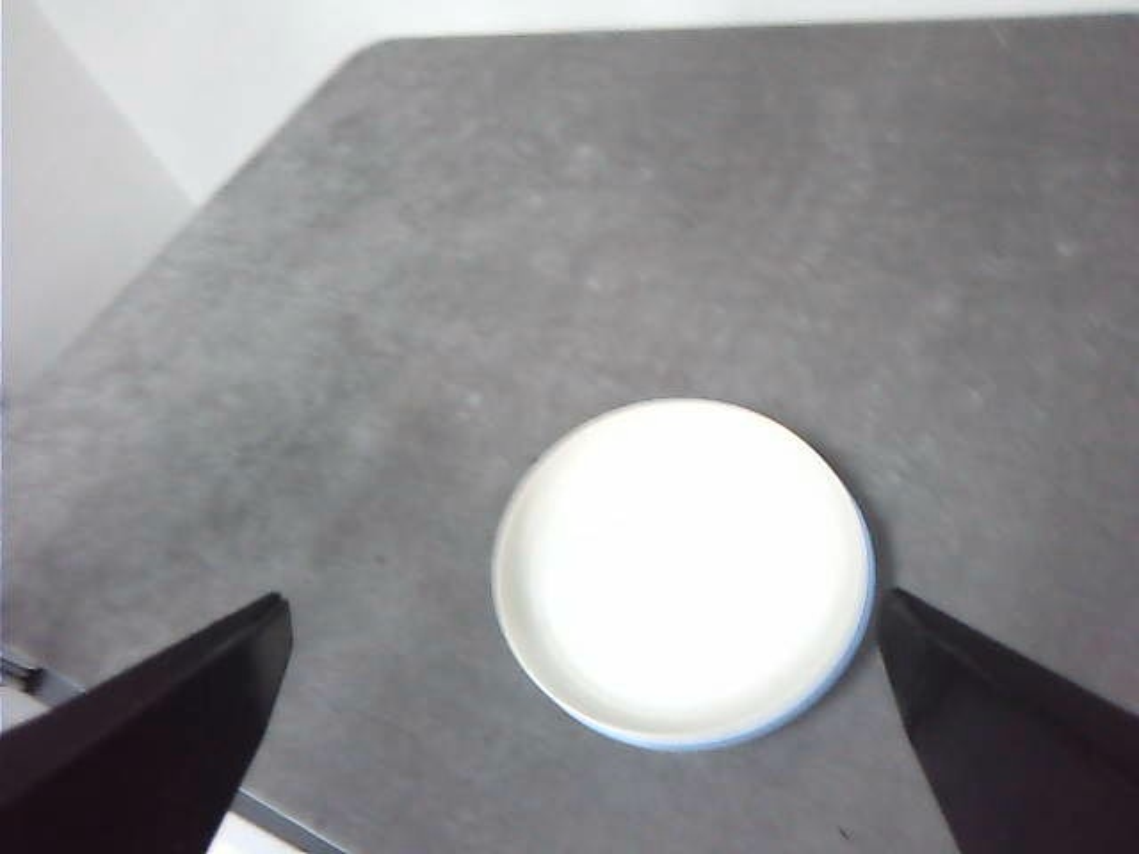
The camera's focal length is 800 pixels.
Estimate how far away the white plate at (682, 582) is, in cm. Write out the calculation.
Physical span ≈ 20.0 cm
Edges: (556, 701), (809, 449)
Apparent span = √((809 - 556)² + (701 - 449)²) = 357 px
Depth = focal length × physical span / apparent span = 800 × 20.0 / 357 = 44.8 cm
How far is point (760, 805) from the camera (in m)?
0.386
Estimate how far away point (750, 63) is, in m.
0.747
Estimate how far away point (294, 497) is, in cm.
58.7
